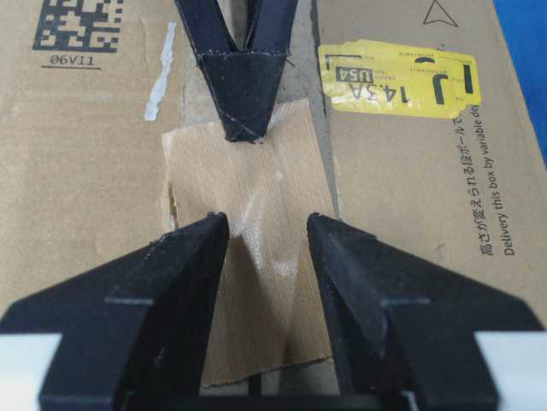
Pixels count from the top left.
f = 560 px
Input: Which lies at the greater depth: the black square code at (75, 21) or the short tan tape at (249, 230)?
A: the short tan tape
B: the black square code
Output: B
Input: For this image, determine the depth of pixel (438, 378).
A: 2 in
B: 5 in
C: 3 in
D: 1 in
Output: C
Input: distance camera pixel (232, 264)
A: 7 in
B: 4 in
C: 12 in
Output: A
Input: So how far is pixel (128, 14) from the seams at (252, 385)?
A: 5 in
B: 9 in
C: 3 in
Output: A
Input: How far does the camera sit from the seams at (252, 385)?
A: 6 in
B: 4 in
C: 12 in
D: 9 in
Output: A
